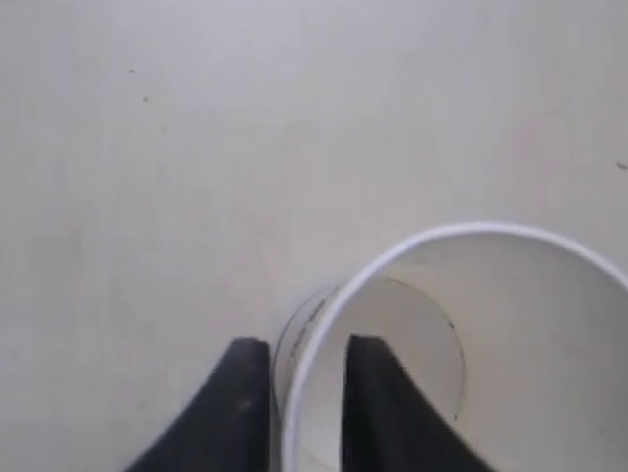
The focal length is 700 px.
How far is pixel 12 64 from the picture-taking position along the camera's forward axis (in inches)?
7.35

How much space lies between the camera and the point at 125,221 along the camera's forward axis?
0.620ft

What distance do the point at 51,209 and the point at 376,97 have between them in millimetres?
95

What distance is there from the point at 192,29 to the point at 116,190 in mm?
50

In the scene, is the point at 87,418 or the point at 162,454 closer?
the point at 162,454

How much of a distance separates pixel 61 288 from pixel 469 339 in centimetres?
11.1

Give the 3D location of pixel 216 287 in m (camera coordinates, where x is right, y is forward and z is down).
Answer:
(-0.027, 0.191, 0.014)

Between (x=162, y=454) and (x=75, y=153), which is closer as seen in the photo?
(x=162, y=454)

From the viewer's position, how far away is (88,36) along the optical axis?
0.191 m

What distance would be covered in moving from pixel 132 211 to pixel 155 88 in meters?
0.035

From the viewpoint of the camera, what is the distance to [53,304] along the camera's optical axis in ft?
0.603

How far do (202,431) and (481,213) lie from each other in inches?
5.45

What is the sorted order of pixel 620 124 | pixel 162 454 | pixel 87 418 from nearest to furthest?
pixel 162 454 → pixel 87 418 → pixel 620 124

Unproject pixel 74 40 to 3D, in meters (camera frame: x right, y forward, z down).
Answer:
(-0.066, 0.190, -0.054)

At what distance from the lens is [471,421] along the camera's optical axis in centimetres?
19.3

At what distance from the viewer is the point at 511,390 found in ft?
0.570

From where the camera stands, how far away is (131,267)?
7.41 inches

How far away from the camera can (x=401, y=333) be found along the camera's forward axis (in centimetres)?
19.8

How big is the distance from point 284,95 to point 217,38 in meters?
0.025

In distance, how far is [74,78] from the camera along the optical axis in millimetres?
189

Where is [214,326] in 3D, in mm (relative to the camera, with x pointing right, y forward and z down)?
(-27, 191, 24)

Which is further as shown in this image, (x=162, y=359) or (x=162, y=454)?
(x=162, y=359)

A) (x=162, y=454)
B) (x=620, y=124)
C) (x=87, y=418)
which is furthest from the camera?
(x=620, y=124)
